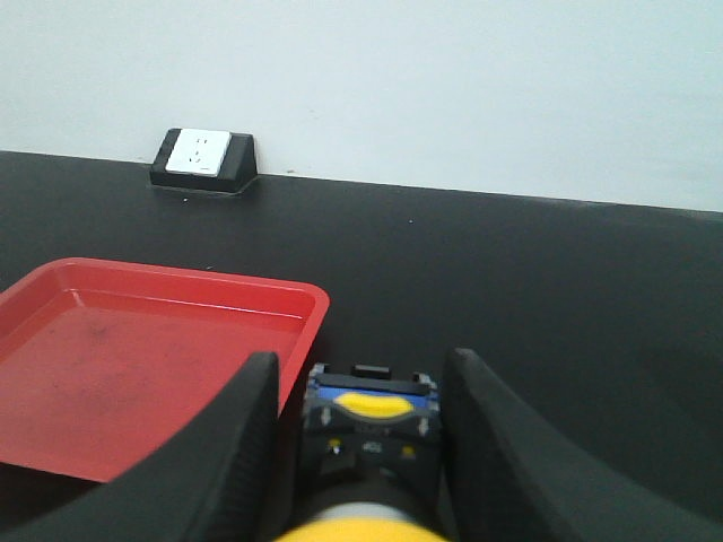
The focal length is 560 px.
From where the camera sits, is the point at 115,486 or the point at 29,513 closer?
the point at 115,486

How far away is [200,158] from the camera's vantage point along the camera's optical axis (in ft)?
2.904

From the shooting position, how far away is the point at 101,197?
2.821 ft

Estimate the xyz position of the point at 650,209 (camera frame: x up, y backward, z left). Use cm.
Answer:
(6.5, -82.5, -42.6)

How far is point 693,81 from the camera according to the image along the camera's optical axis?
0.742m

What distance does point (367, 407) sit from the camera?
0.336 ft

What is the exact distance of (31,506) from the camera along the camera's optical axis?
39.5 centimetres

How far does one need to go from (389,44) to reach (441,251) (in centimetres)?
31.6

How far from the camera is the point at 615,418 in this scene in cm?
46.7

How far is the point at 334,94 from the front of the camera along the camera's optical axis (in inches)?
33.69

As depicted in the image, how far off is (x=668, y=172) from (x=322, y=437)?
0.863 m

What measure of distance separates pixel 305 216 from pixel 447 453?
73.7 centimetres

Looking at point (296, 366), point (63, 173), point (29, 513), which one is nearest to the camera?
point (29, 513)

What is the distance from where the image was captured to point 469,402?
0.100 m

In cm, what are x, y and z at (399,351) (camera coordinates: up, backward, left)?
(-9.5, -54.1, -3.9)

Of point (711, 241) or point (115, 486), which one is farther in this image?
point (711, 241)

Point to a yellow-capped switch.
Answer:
(367,424)

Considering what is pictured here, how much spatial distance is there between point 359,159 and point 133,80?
0.391m
